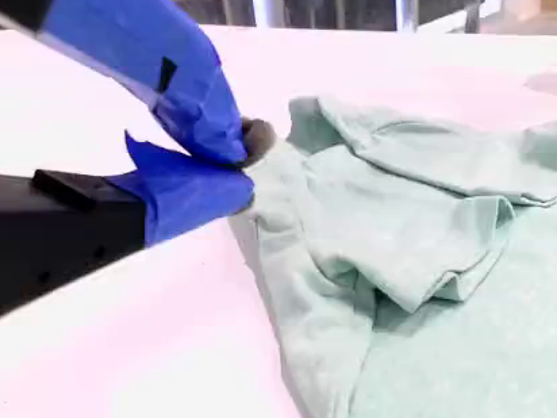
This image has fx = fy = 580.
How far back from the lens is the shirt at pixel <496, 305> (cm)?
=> The camera is 15.6 cm from the shirt at pixel <496, 305>.
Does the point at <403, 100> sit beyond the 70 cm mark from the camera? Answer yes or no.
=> No
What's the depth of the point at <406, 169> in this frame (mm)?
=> I'd estimate 236 mm.
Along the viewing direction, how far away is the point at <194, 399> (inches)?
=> Close to 5.8 in.
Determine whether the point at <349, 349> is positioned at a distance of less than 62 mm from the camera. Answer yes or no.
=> No
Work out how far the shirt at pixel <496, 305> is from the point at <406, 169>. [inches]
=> roughly 3.7 in
